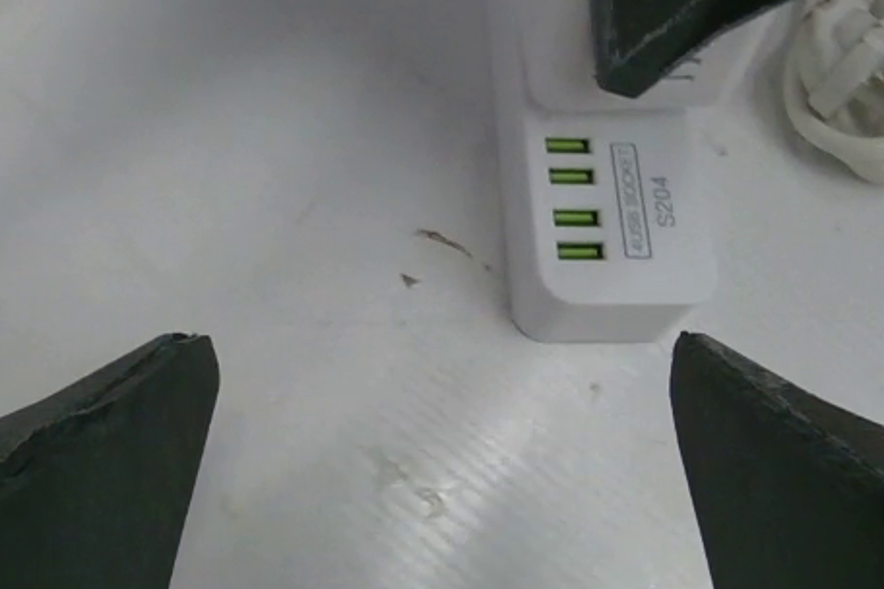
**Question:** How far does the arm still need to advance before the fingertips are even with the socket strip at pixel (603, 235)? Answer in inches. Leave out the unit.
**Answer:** 2.3

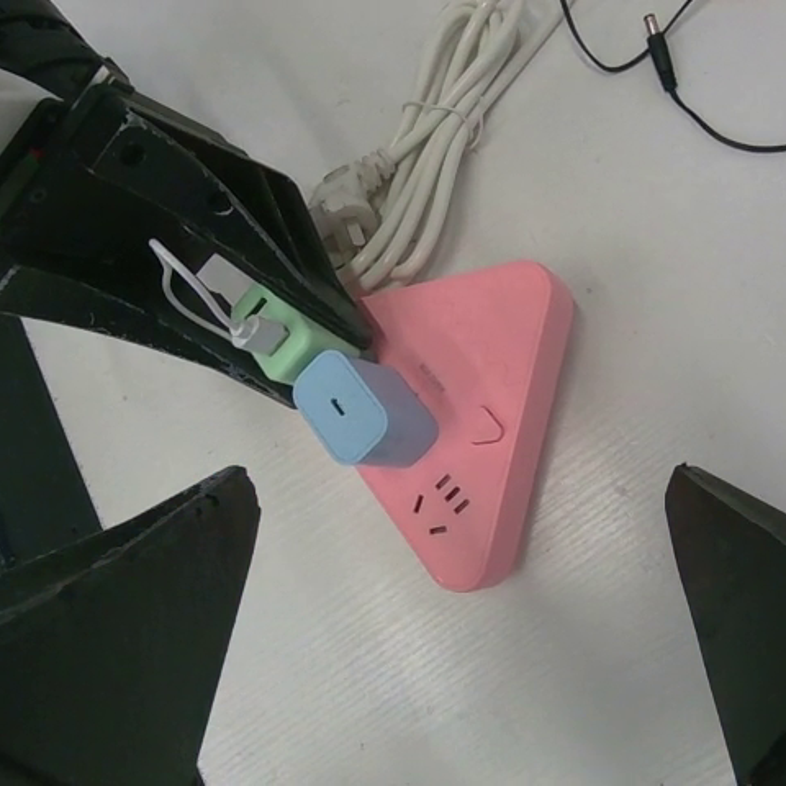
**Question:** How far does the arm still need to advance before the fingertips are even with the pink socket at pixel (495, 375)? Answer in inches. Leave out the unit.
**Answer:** 4.2

